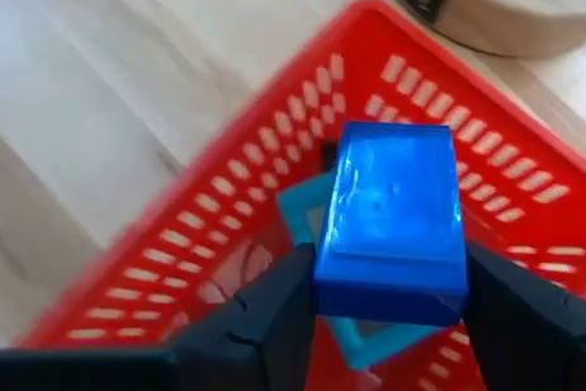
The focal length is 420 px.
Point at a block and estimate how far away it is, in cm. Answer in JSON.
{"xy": [390, 268], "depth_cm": 9.2}
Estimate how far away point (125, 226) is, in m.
0.161
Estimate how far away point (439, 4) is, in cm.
18.2
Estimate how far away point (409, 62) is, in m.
0.136
